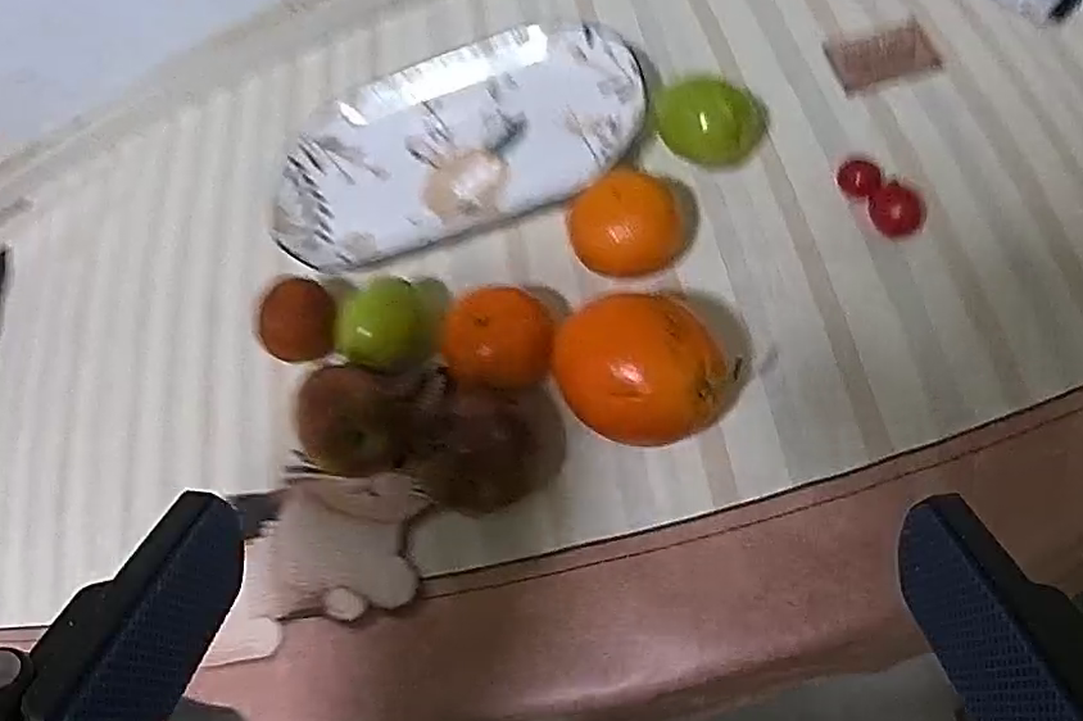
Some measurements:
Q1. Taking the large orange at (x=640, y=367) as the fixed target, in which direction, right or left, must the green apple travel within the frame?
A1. right

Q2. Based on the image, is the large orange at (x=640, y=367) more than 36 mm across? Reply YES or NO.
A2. YES

